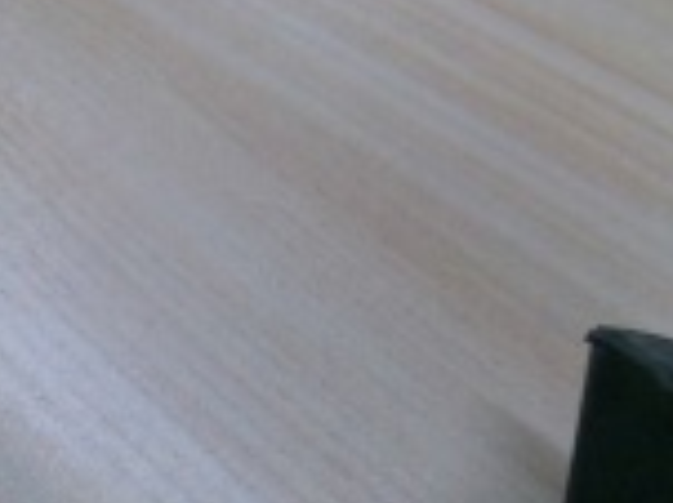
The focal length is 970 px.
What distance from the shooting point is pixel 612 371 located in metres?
0.09

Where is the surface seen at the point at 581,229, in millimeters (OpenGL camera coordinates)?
(30, 2, -132)

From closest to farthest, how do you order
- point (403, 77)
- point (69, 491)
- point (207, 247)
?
point (69, 491) < point (207, 247) < point (403, 77)

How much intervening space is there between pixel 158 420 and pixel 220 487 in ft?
0.03

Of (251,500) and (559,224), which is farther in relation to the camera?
(559,224)

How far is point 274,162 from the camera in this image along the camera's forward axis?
12.9 cm

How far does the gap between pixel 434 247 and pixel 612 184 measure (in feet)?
0.09

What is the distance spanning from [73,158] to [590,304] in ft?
0.22

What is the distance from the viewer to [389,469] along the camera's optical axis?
0.356 feet

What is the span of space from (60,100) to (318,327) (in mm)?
48

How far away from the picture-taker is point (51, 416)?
0.341 feet

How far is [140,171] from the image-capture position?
4.92 inches

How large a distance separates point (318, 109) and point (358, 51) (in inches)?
0.50

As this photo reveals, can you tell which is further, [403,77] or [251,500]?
[403,77]

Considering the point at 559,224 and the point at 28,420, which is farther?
the point at 559,224

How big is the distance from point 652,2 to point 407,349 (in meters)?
0.07

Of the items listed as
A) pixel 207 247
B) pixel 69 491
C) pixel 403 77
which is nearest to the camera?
pixel 69 491

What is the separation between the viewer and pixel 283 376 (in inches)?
4.42

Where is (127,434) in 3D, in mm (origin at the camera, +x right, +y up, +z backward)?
(-23, -20, -104)

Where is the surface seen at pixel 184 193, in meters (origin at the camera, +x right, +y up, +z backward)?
(-0.020, 0.007, -0.124)

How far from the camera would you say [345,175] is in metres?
0.13

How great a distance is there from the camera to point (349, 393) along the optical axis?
113 millimetres

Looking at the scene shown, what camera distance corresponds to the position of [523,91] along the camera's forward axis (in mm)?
144
